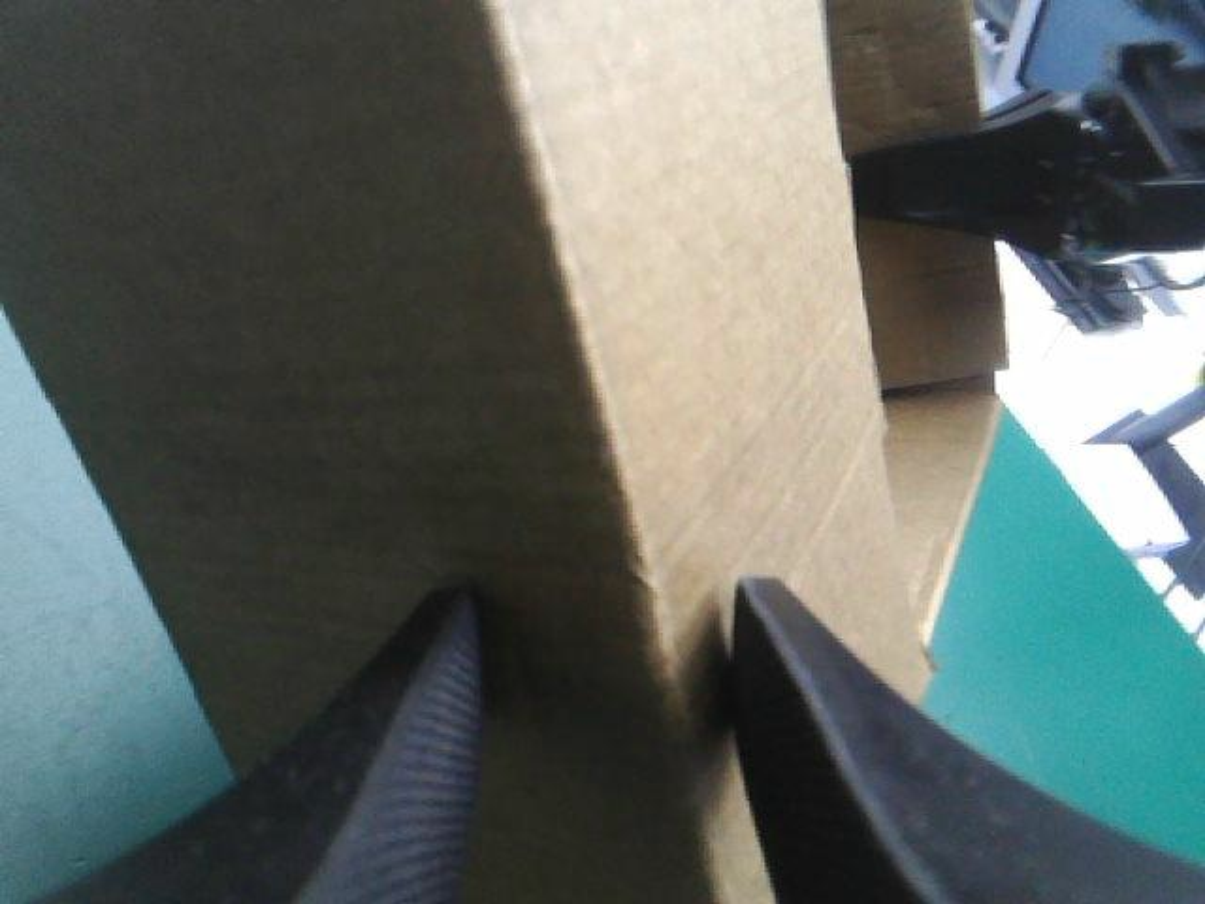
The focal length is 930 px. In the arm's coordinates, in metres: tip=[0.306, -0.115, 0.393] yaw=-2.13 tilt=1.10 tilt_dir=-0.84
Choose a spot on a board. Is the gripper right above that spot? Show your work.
Board: at (599, 611)
Where the gripper would land: (607, 650)
Error right in the picture: about -0.007 m
Error up in the picture: about -0.001 m
Picture right, in the arm's axes = (cos(yaw), sin(yaw)) = (cos(-2.13), sin(-2.13)) = (-0.531, -0.848)
Picture up, in the arm's axes = (-sin(yaw), cos(yaw)) = (0.848, -0.531)
Move = error right * picture right + error up * picture up = -0.007 * (-0.531, -0.848) + (-0.001) * (0.848, -0.531) = (0.003, 0.006) m
New position = tip + move = (0.306, -0.115) + (0.003, 0.006) = (0.309, -0.109) m
Length of the move = sqrt(0.003^2 + 0.006^2) = 0.007 m
Lined up (within 0.02 m)? 0.007 < 0.02, so yes
